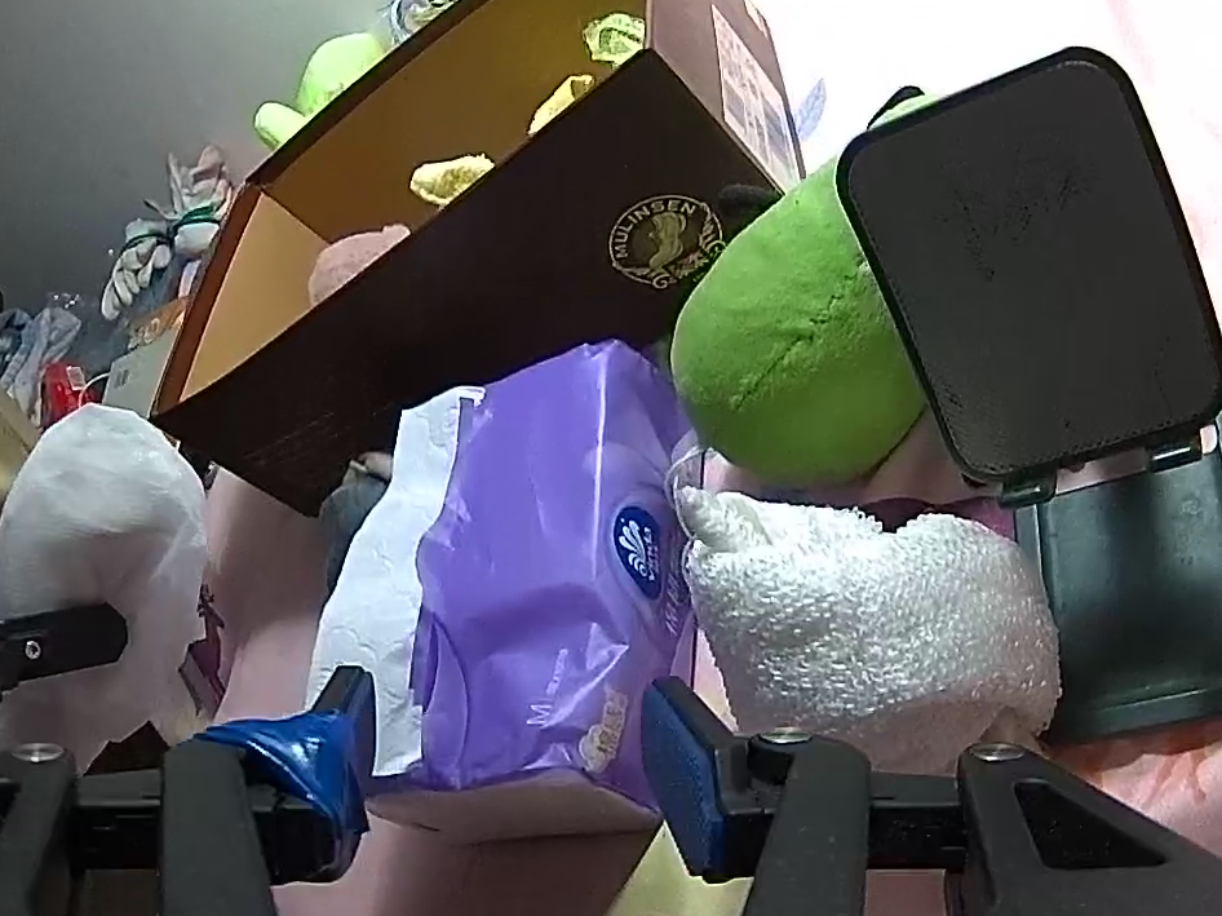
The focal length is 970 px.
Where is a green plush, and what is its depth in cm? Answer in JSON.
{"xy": [788, 340], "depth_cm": 25.3}
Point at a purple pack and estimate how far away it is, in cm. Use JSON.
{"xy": [543, 571], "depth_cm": 28.1}
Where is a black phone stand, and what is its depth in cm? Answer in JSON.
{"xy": [1084, 366], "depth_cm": 17.8}
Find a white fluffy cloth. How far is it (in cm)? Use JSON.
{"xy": [879, 622], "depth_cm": 18.8}
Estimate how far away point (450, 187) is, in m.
0.477
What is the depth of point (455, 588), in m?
0.292
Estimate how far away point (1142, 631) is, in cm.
19.9
